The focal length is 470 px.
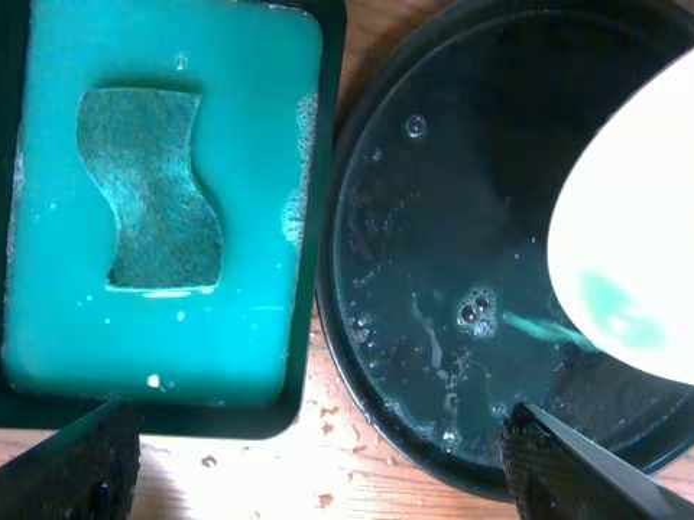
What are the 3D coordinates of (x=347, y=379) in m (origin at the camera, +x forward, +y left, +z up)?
(0.314, 0.000, -0.079)

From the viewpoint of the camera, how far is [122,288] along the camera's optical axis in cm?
27.5

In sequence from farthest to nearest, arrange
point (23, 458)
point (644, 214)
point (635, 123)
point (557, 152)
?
point (557, 152)
point (644, 214)
point (635, 123)
point (23, 458)

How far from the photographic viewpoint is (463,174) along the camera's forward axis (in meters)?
0.324

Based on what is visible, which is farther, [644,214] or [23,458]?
[644,214]

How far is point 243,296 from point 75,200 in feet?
0.380

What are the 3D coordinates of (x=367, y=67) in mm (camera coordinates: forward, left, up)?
(306, -13, 125)

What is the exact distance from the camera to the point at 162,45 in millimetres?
274

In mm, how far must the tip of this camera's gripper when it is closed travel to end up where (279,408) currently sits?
222

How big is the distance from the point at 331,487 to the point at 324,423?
0.048 m

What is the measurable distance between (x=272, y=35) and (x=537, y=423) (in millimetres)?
275

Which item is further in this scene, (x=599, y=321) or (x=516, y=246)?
(x=516, y=246)

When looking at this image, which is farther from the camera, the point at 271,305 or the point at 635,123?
the point at 271,305

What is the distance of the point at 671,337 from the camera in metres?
0.244

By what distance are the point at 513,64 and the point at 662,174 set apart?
15.4cm

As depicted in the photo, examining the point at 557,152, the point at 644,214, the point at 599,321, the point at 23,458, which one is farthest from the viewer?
the point at 557,152

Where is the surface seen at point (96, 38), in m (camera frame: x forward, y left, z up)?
(0.266, 0.147, 0.130)

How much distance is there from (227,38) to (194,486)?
290 mm

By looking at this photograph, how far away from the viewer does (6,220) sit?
262 mm

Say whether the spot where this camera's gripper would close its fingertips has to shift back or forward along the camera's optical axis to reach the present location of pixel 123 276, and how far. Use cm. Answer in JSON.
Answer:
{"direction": "forward", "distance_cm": 16.7}

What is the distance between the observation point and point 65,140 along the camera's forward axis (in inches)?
10.53

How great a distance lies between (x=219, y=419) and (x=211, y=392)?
19 millimetres

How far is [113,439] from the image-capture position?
0.279 feet

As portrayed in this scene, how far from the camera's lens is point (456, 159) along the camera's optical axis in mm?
322

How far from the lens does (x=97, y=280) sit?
0.278 metres

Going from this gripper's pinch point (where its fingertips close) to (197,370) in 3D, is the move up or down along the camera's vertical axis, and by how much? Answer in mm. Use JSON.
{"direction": "down", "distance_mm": 37}

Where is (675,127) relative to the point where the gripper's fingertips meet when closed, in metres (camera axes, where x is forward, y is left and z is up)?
(0.096, -0.136, 0.086)
